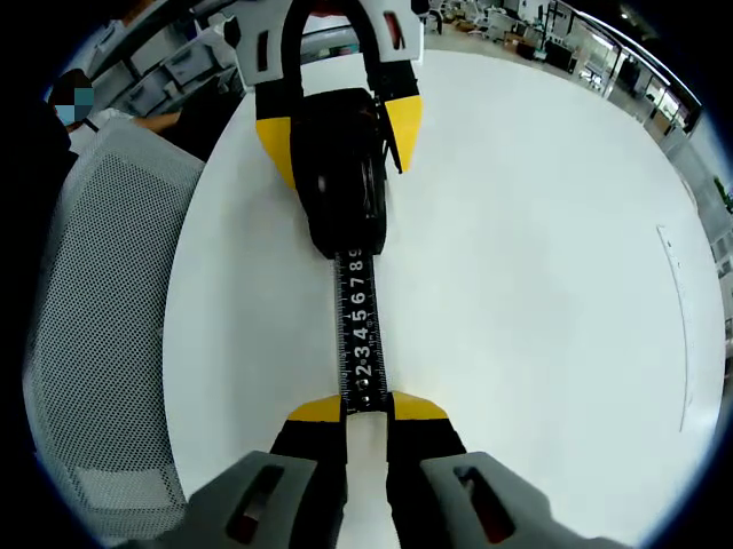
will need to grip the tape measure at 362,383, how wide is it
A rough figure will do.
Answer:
roughly 2 cm
